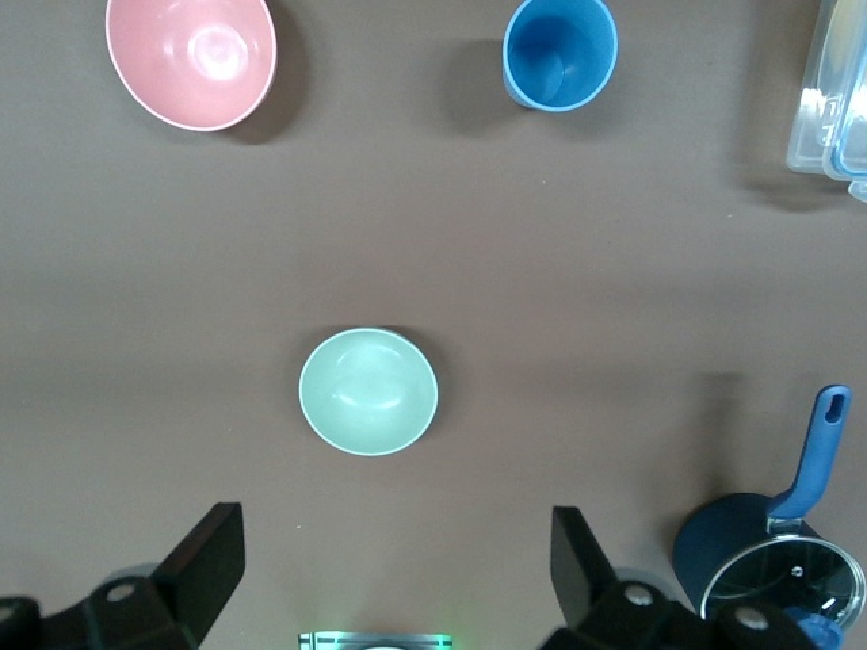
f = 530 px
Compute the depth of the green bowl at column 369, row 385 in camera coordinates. Somewhere near 56.1cm.
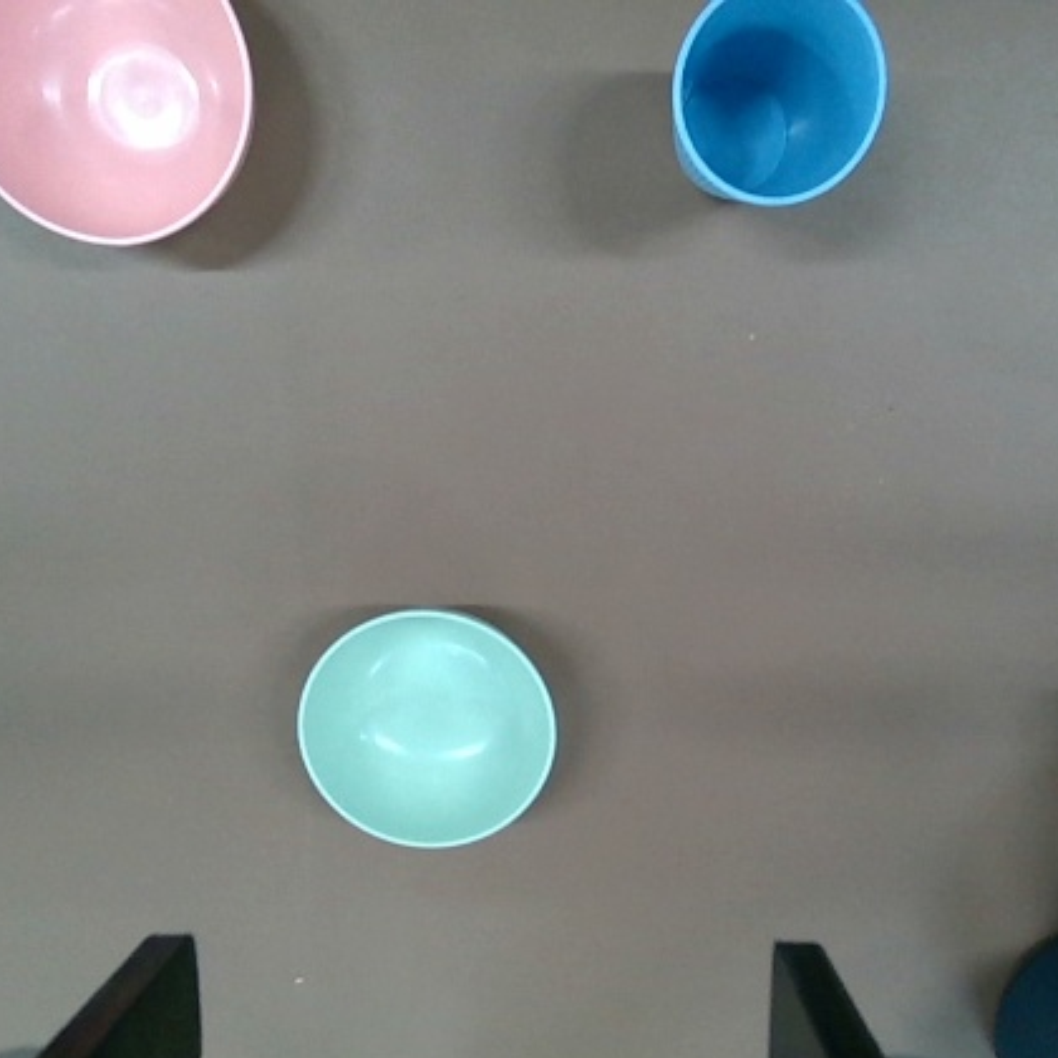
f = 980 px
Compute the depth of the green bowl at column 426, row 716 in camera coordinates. Somewhere near 56.0cm.
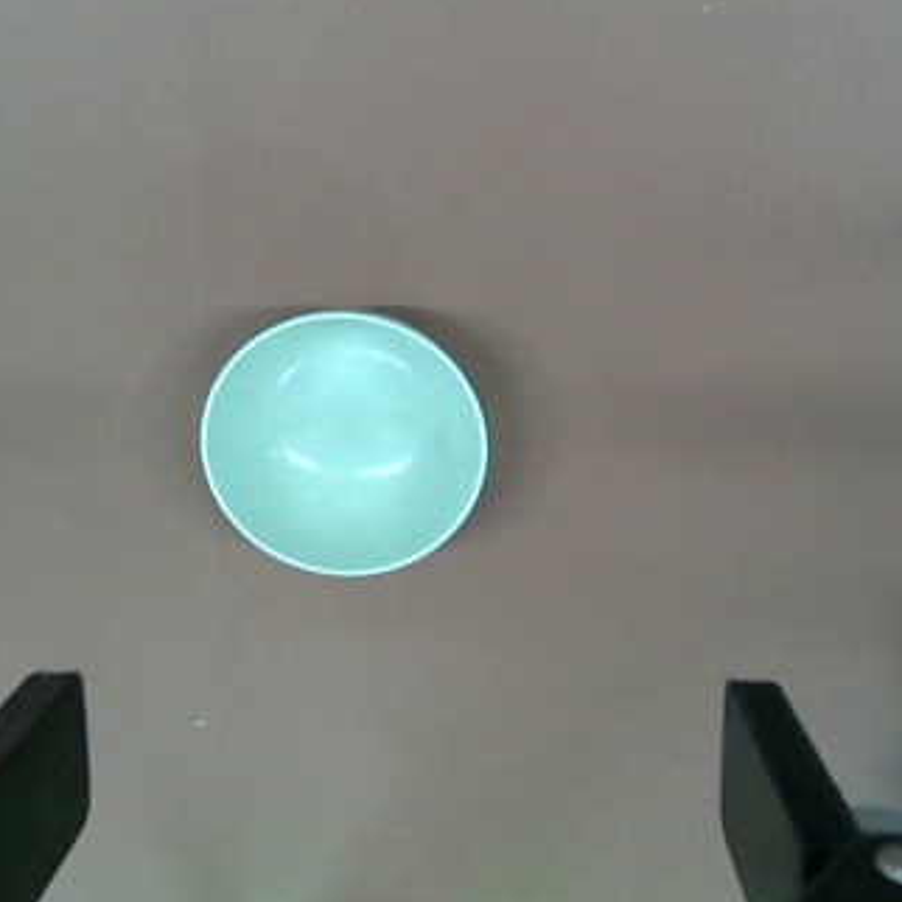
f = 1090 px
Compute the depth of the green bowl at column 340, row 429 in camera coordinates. Somewhere near 56.1cm.
